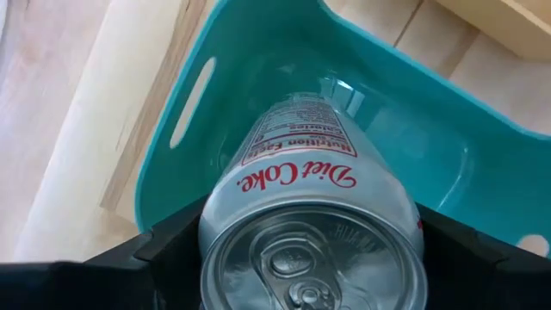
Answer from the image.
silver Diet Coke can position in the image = (314, 216)
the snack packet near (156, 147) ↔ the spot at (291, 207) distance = no snack packet in view
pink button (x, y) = not in this picture
